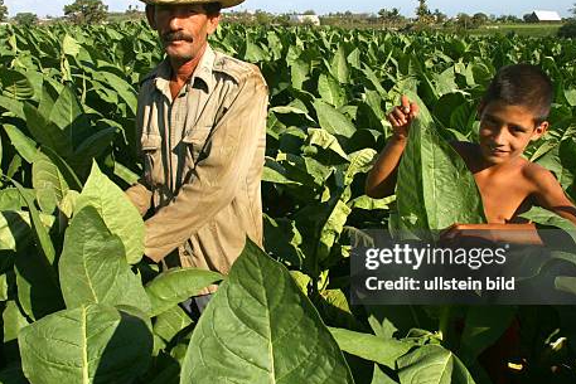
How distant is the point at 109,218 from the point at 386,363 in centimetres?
79

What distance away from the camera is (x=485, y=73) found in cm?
619

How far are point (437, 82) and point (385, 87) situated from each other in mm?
1085

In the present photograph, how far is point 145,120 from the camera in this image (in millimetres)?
2637

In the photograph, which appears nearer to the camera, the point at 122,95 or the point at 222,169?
the point at 222,169

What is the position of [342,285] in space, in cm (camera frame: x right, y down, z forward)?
(26, 44, 300)

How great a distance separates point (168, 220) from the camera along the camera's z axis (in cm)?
221

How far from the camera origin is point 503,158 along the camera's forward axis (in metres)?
2.21

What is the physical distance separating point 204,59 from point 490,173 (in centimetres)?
115

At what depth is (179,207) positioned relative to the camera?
2224 millimetres

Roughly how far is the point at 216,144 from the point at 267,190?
166 centimetres

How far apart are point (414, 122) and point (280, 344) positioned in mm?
762

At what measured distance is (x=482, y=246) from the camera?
1639 millimetres

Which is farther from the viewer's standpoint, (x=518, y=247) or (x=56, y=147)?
(x=56, y=147)

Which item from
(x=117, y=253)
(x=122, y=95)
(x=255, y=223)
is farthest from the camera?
(x=122, y=95)

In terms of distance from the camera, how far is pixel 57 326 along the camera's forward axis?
1.26 meters

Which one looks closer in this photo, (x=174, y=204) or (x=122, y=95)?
(x=174, y=204)

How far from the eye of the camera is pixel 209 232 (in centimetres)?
251

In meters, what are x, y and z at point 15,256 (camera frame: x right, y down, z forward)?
(-0.81, 0.19, 1.88)

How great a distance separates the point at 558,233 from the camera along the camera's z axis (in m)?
1.59

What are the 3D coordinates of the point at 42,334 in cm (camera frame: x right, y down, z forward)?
(-49, 28, 126)

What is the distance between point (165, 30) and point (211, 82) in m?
0.27

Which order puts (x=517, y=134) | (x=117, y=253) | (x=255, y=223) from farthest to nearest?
(x=255, y=223) → (x=517, y=134) → (x=117, y=253)
